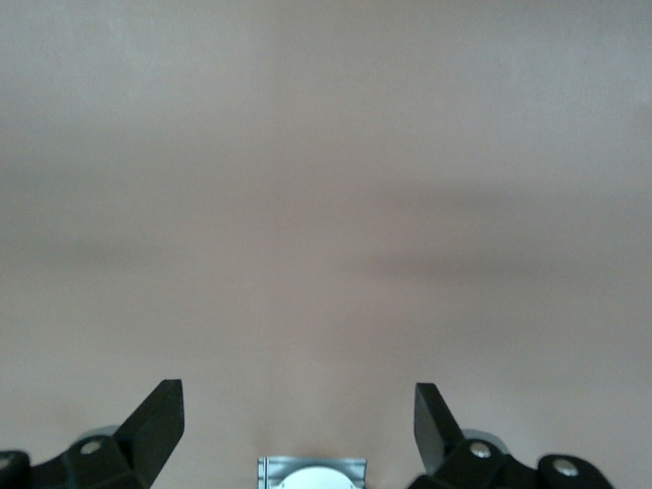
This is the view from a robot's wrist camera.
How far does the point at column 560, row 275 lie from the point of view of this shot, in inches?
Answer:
Approximately 23.7 inches.
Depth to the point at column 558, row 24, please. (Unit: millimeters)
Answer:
Depth: 482 millimeters.
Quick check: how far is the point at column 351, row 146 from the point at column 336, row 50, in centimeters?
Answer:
Around 11.7 centimeters, point to point.
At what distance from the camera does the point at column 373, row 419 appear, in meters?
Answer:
It's about 0.686 meters away.
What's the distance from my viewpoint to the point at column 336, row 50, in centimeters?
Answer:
I'd say 47.9 centimeters.
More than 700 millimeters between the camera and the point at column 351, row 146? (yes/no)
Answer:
no
